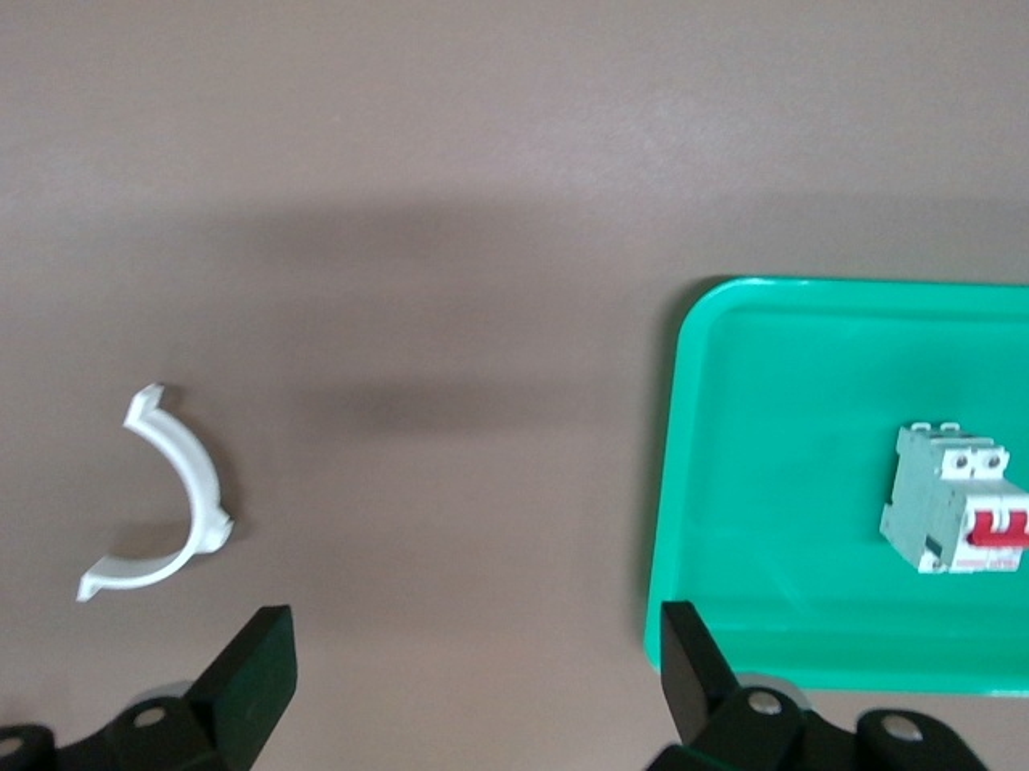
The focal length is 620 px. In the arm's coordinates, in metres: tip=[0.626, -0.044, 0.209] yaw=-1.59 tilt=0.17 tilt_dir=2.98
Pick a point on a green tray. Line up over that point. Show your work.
Green tray: pixel (708, 482)
Spot straight below the gripper: (504, 385)
Offset right in the image ≈ 0.125 m
Offset up in the image ≈ -0.065 m
Image right, in the arm's axes = (cos(yaw), sin(yaw)) = (cos(-1.59), sin(-1.59)) = (-0.019, -1.000)
Image up, in the arm's axes = (-sin(yaw), cos(yaw)) = (1.000, -0.019)
Move = offset right · image right + offset up · image up = 0.125 · (-0.019, -1.000) + (-0.065) · (1.000, -0.019) = (-0.067, -0.124) m
Goal = tip + move = (0.626, -0.044) + (-0.067, -0.124) = (0.559, -0.168) m
Length of the move = √((-0.067)² + (-0.124)²) = 0.141 m
Lined up before the move (within 0.02 m)? 0.141 ≥ 0.02, so no
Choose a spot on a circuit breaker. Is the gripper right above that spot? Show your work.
Circuit breaker: pixel (954, 519)
Spot straight below the gripper: (504, 385)
Offset right in the image ≈ 0.240 m
Offset up in the image ≈ -0.060 m
Image right, in the arm's axes = (cos(yaw), sin(yaw)) = (cos(-1.59), sin(-1.59)) = (-0.019, -1.000)
Image up, in the arm's axes = (-sin(yaw), cos(yaw)) = (1.000, -0.019)
Move = offset right · image right + offset up · image up = 0.240 · (-0.019, -1.000) + (-0.060) · (1.000, -0.019) = (-0.065, -0.239) m
Goal = tip + move = (0.626, -0.044) + (-0.065, -0.239) = (0.561, -0.283) m
Length of the move = √((-0.065)² + (-0.239)²) = 0.248 m
Lined up (within 0.02 m)? 0.248 ≥ 0.02, so no
